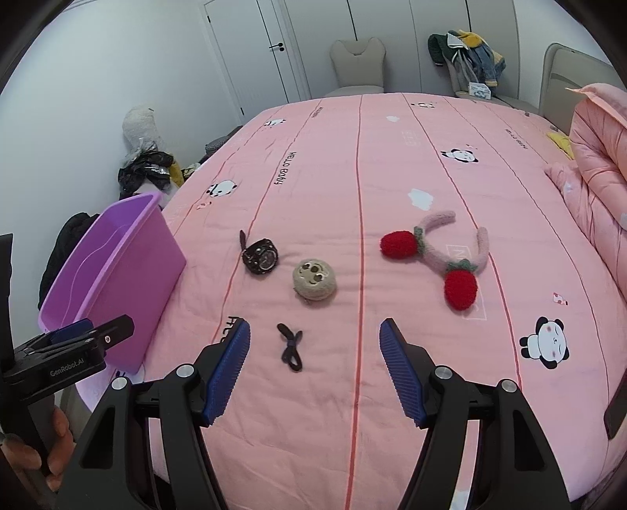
range to the spot at pixel (240,130)	111.6 centimetres
larger camera distance the bed at (392,164) or the spot at pixel (240,232)	the bed at (392,164)
the spot at pixel (486,314) distance from lens	30.6 centimetres
camera-to-spot at pixel (341,295) distance	39.0 centimetres
the spot at pixel (438,150) range from camera	62.8 centimetres
